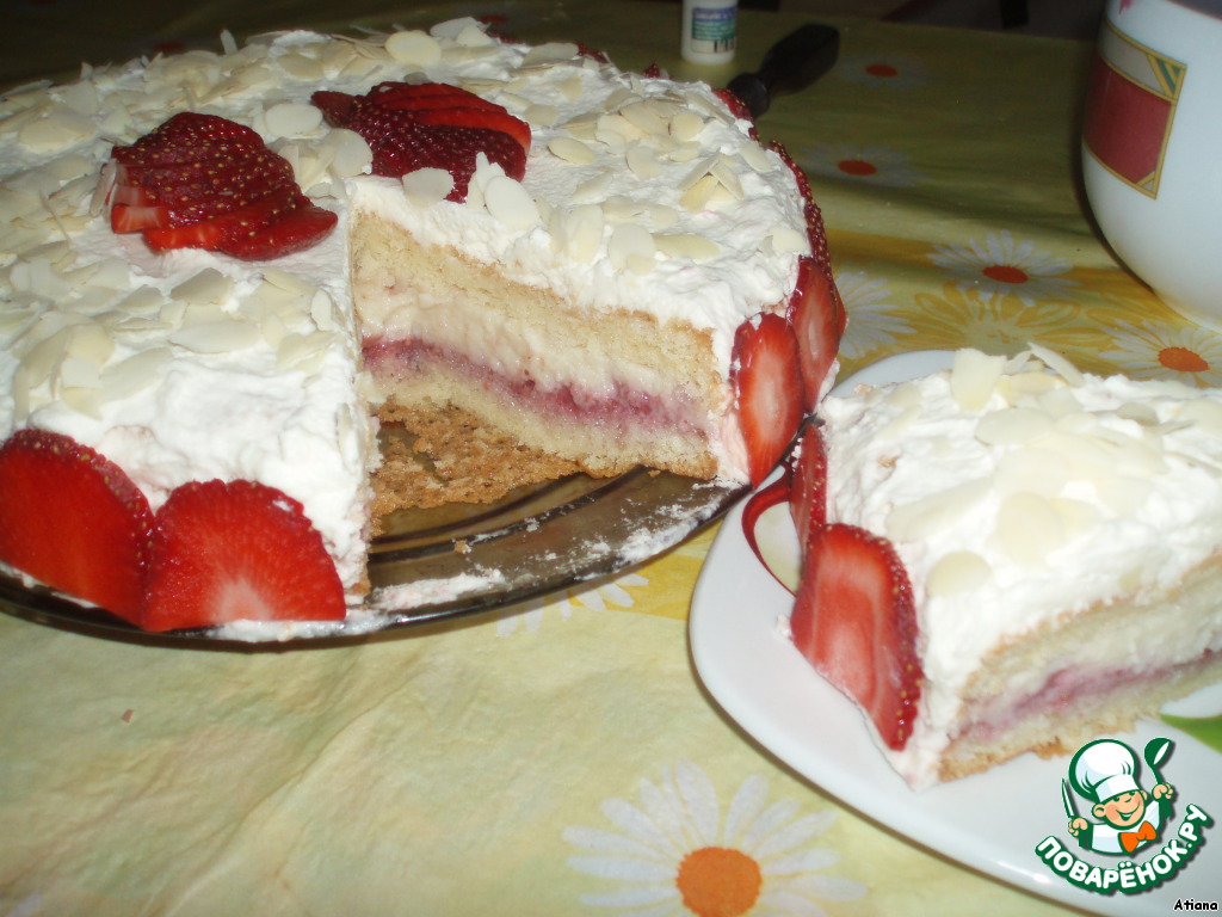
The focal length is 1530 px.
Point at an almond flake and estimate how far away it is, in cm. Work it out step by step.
Pixel: (55, 133)
Opposite edges: (17, 140), (93, 124)
Size in pixels = √((93 - 17)² + (140 - 124)²) = 78 px
Physical size ≈ 1.9 cm
Depth = focal length · physical size / size in pixels = 1530 · 1.9 / 78 = 37.3 cm
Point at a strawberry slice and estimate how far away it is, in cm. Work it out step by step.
Pixel: (861, 625)
Opposite edges: (828, 527), (900, 748)
Size in pixels = √((900 - 828)² + (748 - 527)²) = 232 px
Physical size ≈ 4.2 cm
Depth = focal length · physical size / size in pixels = 1530 · 4.2 / 232 = 27.7 cm
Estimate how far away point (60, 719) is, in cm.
29.5
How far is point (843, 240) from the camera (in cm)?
44.8
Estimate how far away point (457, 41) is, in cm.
41.4
